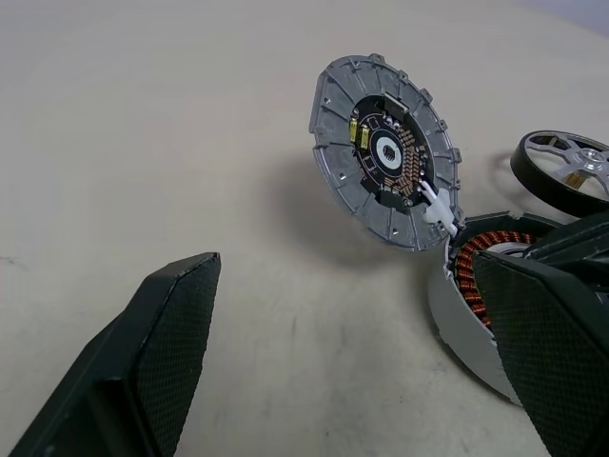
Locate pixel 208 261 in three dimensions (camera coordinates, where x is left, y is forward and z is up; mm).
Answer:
(24, 93, -8)

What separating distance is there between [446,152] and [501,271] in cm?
10.5

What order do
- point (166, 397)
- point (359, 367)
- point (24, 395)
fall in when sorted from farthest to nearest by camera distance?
point (359, 367), point (24, 395), point (166, 397)

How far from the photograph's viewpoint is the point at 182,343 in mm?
73

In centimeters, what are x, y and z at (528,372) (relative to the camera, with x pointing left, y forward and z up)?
(-4.6, 7.7, -2.9)

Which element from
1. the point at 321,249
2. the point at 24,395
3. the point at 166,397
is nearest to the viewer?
the point at 166,397

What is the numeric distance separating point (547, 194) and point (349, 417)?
162mm

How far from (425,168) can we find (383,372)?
91mm

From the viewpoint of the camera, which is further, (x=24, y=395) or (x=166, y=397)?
(x=24, y=395)

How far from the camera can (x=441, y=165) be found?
0.175 metres

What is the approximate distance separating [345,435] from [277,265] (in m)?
0.074

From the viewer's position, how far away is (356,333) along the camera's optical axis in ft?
0.509

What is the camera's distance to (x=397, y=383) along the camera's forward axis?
144mm

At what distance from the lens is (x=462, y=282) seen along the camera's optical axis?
5.94 inches

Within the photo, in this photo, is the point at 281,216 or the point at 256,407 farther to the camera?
the point at 281,216

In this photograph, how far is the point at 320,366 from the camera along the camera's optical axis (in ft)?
0.469

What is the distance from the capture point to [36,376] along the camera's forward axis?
0.392 feet

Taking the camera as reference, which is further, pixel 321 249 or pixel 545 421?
pixel 321 249

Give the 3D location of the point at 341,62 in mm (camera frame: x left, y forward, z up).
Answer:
(-15, 155, 69)

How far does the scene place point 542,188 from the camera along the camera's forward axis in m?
0.207

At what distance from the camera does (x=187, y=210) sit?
7.08 inches

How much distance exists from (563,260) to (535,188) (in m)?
0.089
